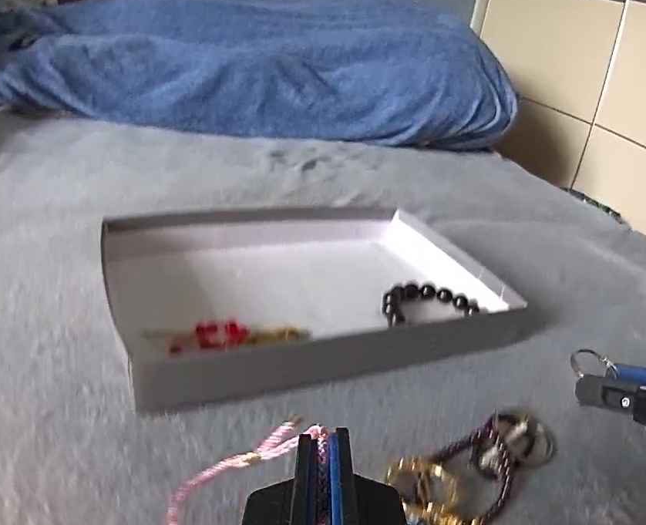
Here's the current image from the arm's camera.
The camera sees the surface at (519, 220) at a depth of 28 in.
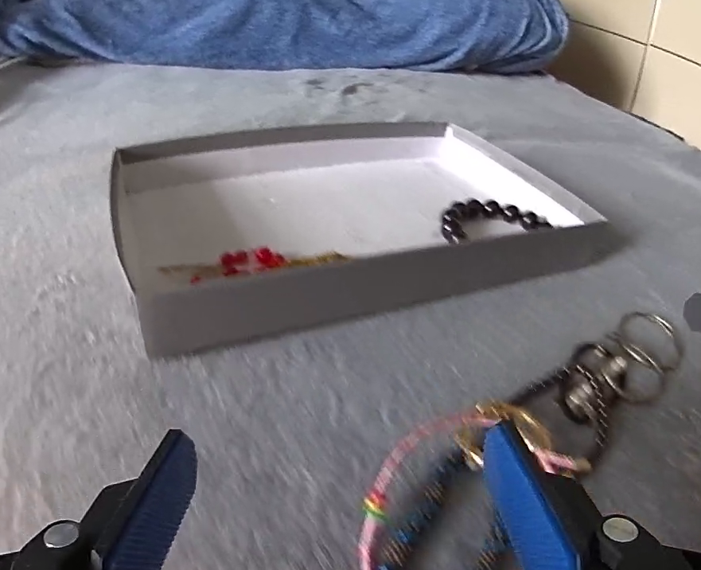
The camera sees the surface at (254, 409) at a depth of 7 in.
